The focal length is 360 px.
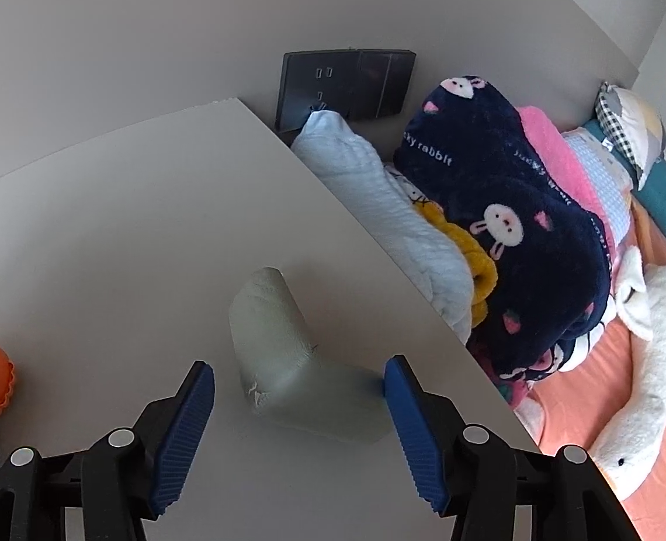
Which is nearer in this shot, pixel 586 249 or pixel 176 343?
pixel 176 343

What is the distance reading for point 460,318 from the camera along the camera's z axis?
241mm

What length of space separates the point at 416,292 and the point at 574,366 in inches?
19.31

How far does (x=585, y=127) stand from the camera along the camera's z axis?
3.745 ft

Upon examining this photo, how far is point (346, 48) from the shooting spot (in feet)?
0.997

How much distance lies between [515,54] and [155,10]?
1.840 feet

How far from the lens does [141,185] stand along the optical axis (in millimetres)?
198

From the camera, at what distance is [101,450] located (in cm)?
6.2

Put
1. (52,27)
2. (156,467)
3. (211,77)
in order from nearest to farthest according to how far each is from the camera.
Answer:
(156,467)
(52,27)
(211,77)

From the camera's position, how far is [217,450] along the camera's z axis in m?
0.127

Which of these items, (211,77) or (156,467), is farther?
(211,77)

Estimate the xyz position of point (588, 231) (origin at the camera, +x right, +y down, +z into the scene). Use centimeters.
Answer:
(26.2, -4.1, 29.7)

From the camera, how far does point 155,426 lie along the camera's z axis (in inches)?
2.99

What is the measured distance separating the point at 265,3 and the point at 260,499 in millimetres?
318

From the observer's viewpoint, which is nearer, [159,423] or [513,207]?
[159,423]

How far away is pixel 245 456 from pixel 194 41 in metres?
0.271

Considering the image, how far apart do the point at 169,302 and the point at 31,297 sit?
8.2 centimetres

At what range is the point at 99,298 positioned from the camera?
0.495 feet

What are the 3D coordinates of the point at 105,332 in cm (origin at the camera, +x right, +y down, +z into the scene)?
(-10.6, 2.9, 14.2)

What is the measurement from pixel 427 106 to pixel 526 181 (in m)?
0.133

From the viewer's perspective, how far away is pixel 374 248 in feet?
0.683

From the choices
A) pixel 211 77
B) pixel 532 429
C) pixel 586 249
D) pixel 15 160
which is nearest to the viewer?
pixel 15 160

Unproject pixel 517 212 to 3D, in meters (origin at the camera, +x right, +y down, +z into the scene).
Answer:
(0.174, -0.054, 0.303)
